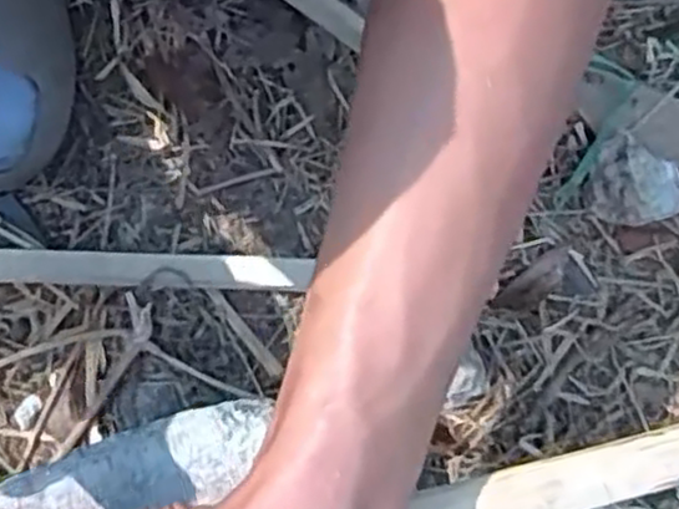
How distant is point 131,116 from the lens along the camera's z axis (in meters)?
0.467

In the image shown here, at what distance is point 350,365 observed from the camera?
25.6 centimetres

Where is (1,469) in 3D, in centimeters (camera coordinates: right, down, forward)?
(-15.5, 9.8, 39.7)

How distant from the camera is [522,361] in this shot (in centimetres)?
41.7

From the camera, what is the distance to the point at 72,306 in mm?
422

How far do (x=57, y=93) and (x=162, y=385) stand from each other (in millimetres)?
165

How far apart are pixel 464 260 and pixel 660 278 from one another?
0.213 meters

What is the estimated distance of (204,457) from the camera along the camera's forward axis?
0.325 m

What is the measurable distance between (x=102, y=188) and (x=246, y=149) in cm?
7.8

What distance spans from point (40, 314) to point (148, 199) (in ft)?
0.258

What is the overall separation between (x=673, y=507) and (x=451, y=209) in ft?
0.731

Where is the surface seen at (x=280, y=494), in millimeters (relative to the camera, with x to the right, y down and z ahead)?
(-18, 70, 257)

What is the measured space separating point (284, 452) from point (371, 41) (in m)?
0.135

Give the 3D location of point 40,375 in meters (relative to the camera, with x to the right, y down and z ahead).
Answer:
(-0.144, 0.057, 0.415)

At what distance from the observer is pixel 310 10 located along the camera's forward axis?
477mm

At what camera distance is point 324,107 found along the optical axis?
457 mm

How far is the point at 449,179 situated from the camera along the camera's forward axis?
25.5 cm

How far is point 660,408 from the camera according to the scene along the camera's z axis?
41.6cm
